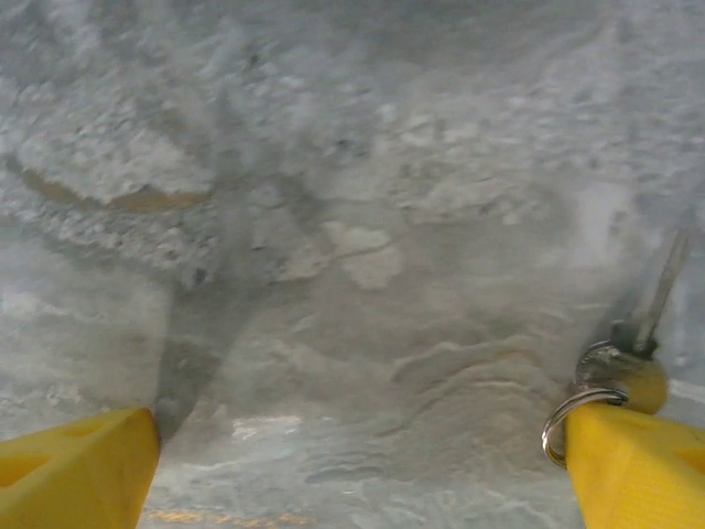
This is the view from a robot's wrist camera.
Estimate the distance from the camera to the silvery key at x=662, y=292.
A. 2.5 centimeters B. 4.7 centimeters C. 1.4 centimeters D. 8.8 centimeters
D. 8.8 centimeters
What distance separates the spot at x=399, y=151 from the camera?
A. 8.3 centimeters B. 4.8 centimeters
A. 8.3 centimeters
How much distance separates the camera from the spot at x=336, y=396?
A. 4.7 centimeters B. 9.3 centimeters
B. 9.3 centimeters
